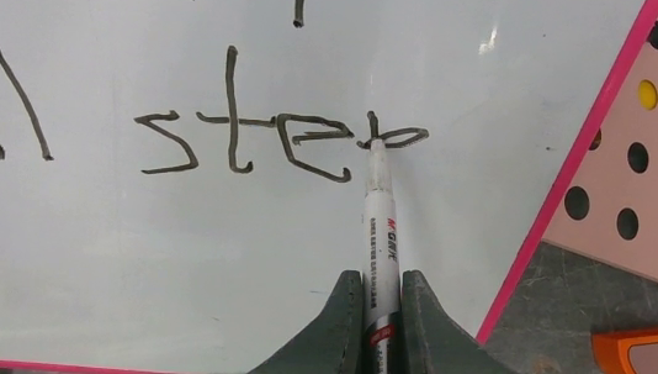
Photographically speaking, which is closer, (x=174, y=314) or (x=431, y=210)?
(x=431, y=210)

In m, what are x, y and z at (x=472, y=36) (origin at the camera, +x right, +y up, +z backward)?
(0.045, 0.047, -0.166)

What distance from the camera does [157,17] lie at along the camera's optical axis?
0.572 feet

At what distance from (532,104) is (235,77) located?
0.10 meters

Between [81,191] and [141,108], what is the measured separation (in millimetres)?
48

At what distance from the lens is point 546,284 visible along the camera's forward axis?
33.3cm

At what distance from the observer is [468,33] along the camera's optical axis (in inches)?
6.52

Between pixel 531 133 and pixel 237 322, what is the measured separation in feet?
0.54

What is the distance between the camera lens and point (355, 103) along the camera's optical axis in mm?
184

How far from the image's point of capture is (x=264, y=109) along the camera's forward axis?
189mm

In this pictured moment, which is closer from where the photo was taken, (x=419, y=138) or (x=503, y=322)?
(x=419, y=138)

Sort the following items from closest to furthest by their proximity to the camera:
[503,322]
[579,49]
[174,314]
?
[579,49] < [174,314] < [503,322]

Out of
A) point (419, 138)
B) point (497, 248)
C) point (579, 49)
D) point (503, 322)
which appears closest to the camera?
point (579, 49)

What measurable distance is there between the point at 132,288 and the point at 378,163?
0.14 metres

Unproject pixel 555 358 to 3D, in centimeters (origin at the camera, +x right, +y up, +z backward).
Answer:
(14.7, -11.1, -32.5)

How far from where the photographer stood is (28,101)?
0.20 m

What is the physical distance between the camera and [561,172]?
191 mm

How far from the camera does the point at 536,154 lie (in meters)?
0.19

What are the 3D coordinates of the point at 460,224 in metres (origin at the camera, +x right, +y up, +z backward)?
(0.054, -0.015, -0.212)

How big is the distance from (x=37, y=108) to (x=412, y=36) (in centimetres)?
13.0

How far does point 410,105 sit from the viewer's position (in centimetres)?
18.3

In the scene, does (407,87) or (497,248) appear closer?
(407,87)

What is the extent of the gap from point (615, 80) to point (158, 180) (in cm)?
16.7
